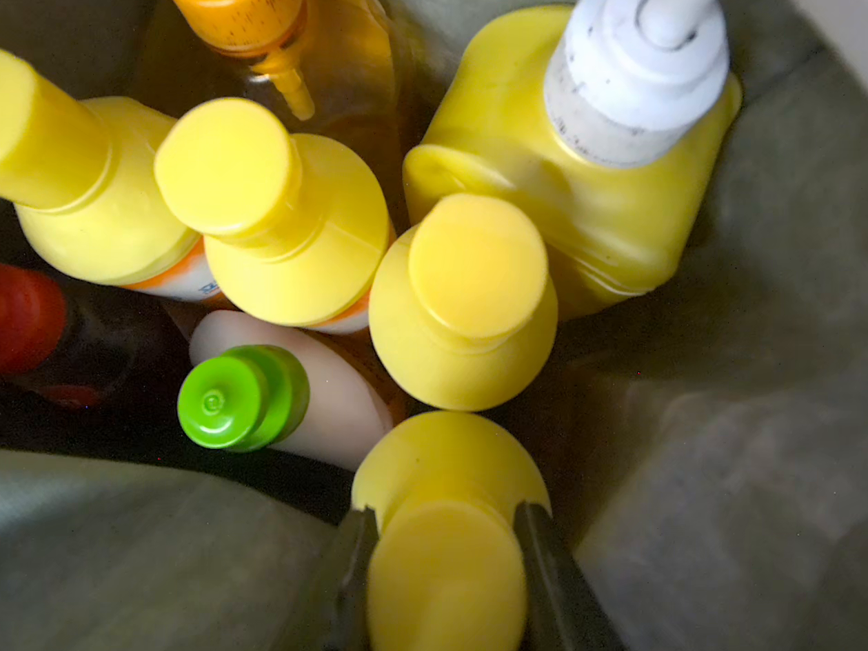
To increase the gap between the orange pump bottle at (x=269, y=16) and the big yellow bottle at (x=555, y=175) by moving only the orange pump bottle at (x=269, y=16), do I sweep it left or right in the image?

Left.

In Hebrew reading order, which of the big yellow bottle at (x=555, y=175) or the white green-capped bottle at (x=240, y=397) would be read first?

The big yellow bottle.

